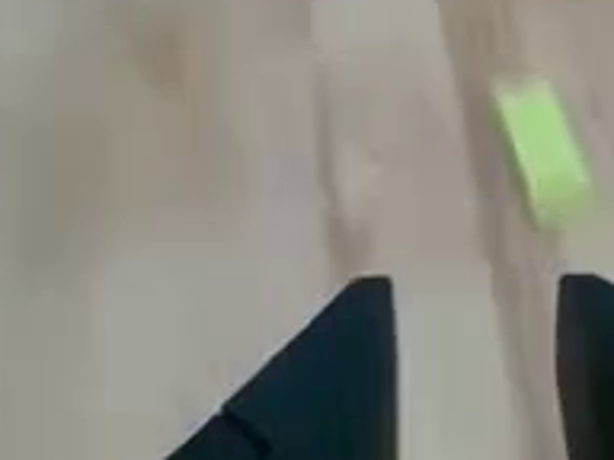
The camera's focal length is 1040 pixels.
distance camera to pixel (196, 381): 29.5 cm.
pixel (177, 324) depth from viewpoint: 30.5 cm.
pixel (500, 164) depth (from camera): 33.0 cm.
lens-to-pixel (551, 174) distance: 32.1 cm.
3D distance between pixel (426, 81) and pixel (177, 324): 11.8 cm.
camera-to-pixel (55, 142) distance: 34.2 cm.
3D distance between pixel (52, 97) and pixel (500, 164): 15.1 cm.
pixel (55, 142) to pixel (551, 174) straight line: 16.0 cm.
